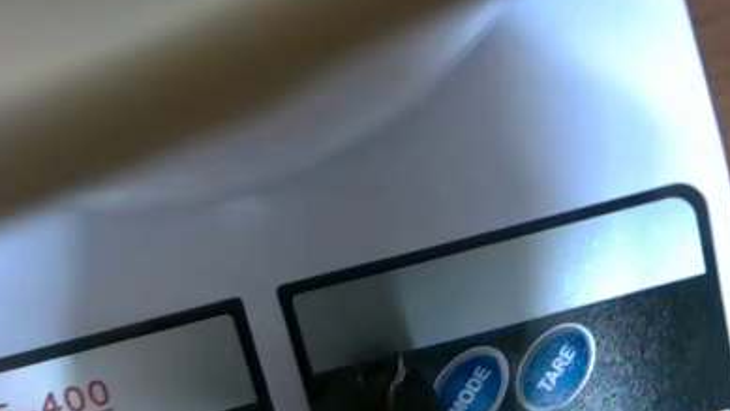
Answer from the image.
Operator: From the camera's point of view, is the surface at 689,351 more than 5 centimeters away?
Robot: Yep.
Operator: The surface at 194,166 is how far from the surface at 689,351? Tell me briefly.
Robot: Close to 8.3 centimeters.
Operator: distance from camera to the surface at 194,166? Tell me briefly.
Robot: I'd say 9.1 centimeters.
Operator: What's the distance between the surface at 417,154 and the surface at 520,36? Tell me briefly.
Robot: That's roughly 2.4 centimeters.
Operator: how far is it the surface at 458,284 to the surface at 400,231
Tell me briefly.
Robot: Estimated: 1.2 centimeters.
